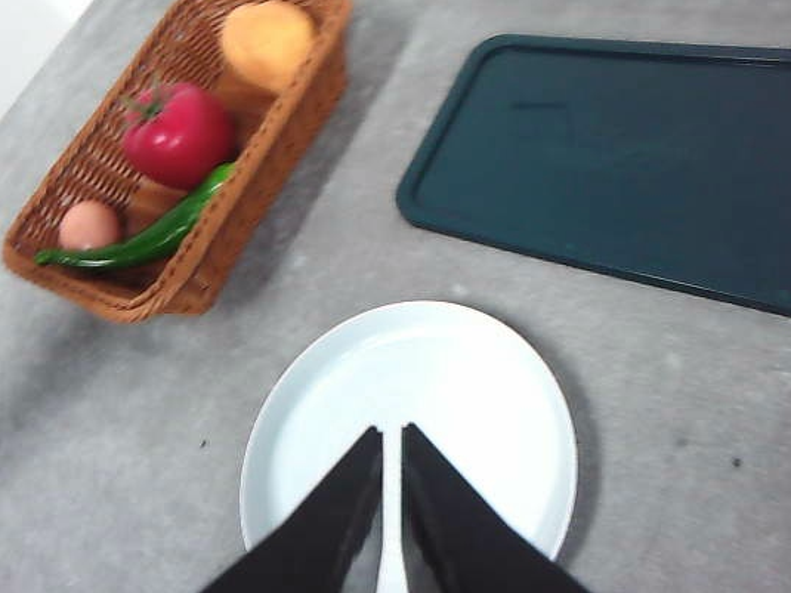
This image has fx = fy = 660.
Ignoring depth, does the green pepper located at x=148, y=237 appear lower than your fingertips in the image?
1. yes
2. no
2
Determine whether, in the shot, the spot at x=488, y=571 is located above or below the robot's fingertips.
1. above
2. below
2
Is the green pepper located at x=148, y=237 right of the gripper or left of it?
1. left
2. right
1
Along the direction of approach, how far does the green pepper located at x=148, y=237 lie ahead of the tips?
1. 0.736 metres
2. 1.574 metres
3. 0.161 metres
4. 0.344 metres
4
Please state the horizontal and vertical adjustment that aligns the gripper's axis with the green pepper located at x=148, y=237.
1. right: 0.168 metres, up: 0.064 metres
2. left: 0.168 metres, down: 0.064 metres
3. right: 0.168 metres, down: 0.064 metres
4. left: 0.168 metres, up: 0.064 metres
2
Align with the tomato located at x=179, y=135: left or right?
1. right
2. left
2
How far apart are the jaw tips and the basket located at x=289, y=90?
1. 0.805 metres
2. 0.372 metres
2
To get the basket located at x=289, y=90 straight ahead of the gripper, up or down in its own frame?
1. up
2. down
1
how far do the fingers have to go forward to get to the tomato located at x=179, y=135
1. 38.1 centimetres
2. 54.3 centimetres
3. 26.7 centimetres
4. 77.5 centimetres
1
